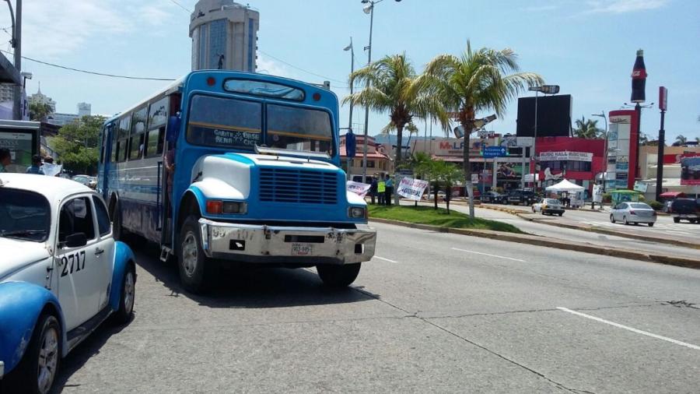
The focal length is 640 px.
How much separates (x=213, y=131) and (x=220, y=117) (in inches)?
8.8

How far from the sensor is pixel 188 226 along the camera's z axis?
27.4ft

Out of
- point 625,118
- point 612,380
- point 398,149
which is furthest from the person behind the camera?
point 625,118

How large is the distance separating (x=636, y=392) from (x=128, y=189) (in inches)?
387

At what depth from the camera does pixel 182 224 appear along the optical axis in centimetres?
877

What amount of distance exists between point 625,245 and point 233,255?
56.0 feet

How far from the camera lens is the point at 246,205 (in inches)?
308

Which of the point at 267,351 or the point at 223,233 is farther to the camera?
the point at 223,233

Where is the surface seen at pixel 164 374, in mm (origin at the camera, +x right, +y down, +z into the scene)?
(-1490, 1421, 5164)

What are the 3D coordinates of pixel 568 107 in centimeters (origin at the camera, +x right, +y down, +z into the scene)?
(2699, -1107, 7925)

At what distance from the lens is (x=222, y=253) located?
25.1 feet

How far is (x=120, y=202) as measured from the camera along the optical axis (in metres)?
13.2

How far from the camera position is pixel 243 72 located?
949cm

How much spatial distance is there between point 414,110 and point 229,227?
2497cm

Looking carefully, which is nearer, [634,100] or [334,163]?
[334,163]

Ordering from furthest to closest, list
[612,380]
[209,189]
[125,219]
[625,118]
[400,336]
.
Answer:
[625,118] > [125,219] > [209,189] > [400,336] > [612,380]

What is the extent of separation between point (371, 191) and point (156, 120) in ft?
86.6

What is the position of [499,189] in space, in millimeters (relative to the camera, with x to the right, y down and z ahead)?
(17874, -882, 76750)

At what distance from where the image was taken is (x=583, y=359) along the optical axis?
19.6ft

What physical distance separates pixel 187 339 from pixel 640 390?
13.3 ft

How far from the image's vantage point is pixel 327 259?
27.0 feet

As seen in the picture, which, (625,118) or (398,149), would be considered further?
(625,118)

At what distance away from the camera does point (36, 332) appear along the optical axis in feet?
13.7
